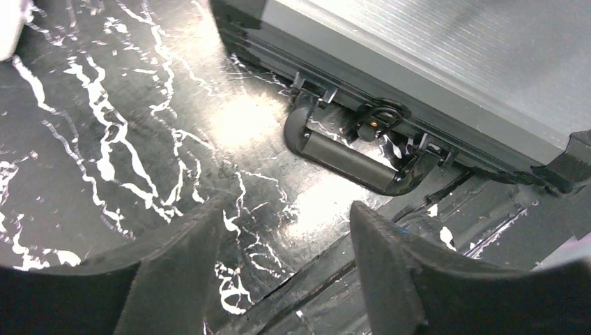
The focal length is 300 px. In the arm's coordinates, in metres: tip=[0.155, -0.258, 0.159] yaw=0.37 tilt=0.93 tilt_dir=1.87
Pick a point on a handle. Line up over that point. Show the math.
Handle: at (388, 181)
Going straight down, the gripper lands at: (273, 195)
Gap right in the picture ≈ 0.106 m
Gap up in the picture ≈ 0.014 m
Picture right, in the arm's axes = (cos(yaw), sin(yaw)) = (cos(0.37), sin(0.37)) = (0.932, 0.362)
Picture up, in the arm's axes = (-sin(yaw), cos(yaw)) = (-0.362, 0.932)
Move = gap right × picture right + gap up × picture up = 0.106 × (0.932, 0.362) + 0.014 × (-0.362, 0.932) = (0.094, 0.051) m
Goal = tip + move = (0.155, -0.258) + (0.094, 0.051) = (0.249, -0.207) m
Length of the move = √(0.094² + 0.051²) = 0.107 m
Lined up before the move (within 0.02 m)? 0.107 ≥ 0.02, so no
